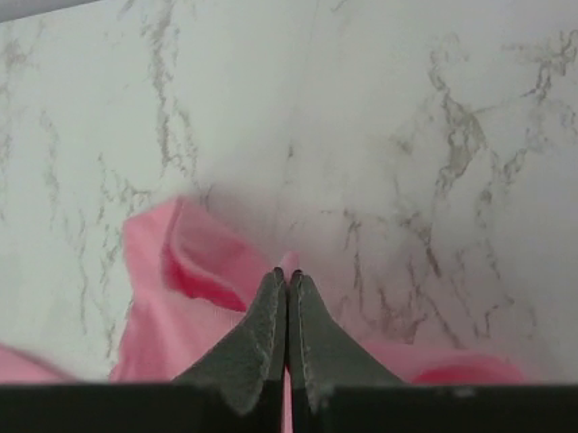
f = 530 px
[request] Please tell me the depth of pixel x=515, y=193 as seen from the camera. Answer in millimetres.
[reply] 167
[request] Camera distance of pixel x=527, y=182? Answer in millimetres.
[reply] 165
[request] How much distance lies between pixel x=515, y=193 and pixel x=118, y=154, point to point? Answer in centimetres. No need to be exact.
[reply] 21
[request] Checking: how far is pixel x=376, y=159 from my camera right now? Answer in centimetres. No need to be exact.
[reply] 20
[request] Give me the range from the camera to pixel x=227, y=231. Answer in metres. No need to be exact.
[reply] 0.23
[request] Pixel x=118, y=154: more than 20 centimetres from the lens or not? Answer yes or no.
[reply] Yes.
